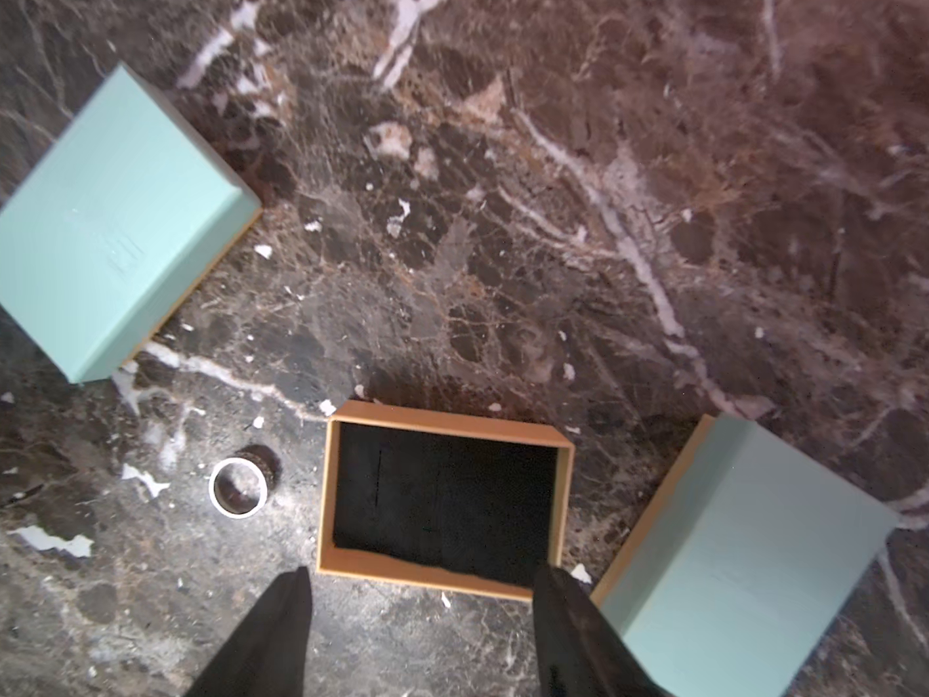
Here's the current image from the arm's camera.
To bring the tool in line with the mint-green box @ (756, 541), nudge it right.
Depth-wise, along the approach, the mint-green box @ (756, 541) lies in front of the fingers by 3.1 centimeters.
